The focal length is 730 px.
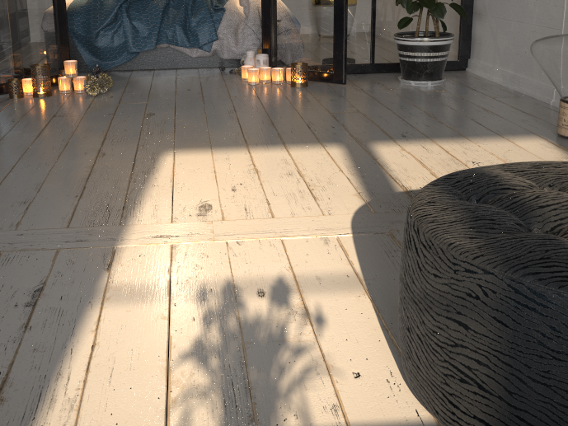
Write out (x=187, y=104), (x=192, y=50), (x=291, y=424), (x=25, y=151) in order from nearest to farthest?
1. (x=291, y=424)
2. (x=25, y=151)
3. (x=187, y=104)
4. (x=192, y=50)

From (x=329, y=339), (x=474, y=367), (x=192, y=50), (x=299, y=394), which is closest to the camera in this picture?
(x=474, y=367)

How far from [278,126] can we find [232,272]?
1.65 meters

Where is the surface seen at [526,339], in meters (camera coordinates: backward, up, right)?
(-1.08, -0.18, 0.34)

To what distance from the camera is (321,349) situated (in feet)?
5.04

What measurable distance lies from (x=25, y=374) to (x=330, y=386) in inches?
23.3

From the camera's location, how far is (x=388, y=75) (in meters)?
4.81

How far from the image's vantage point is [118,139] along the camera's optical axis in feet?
10.5

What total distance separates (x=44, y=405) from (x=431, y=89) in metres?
3.42

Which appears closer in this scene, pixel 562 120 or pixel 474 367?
pixel 474 367

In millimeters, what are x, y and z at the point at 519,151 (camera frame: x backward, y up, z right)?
(-2986, 251, 942)

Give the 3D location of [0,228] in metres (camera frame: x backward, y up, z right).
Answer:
(-2.18, -0.05, -0.86)

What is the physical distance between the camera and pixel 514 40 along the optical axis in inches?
168

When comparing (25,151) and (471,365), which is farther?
(25,151)

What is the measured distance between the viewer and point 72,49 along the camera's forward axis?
503 centimetres

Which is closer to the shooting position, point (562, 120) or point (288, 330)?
point (288, 330)

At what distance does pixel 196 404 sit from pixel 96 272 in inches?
25.7

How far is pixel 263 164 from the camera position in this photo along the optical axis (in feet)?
9.28

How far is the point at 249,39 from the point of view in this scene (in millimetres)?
5011

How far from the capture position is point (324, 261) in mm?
1954

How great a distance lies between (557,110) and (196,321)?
107 inches

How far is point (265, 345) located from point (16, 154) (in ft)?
6.14

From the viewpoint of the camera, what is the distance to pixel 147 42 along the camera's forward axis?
16.2 ft
